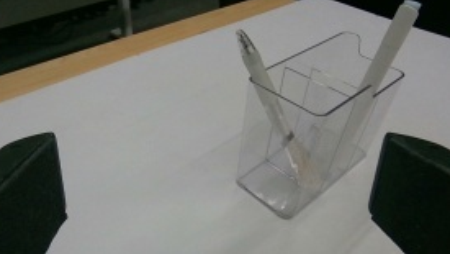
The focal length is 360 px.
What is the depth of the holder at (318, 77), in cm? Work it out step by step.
Real span: about 15.3 cm
Edge pixels: (247, 189), (360, 55)
Apparent span = sqrt((360 - 247)^2 + (189 - 55)^2) = 175 px
Depth = focal length * real span / apparent span = 360 * 15.3 / 175 = 31.5 cm
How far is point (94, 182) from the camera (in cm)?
31.5
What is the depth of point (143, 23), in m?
2.238
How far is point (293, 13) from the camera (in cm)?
60.8
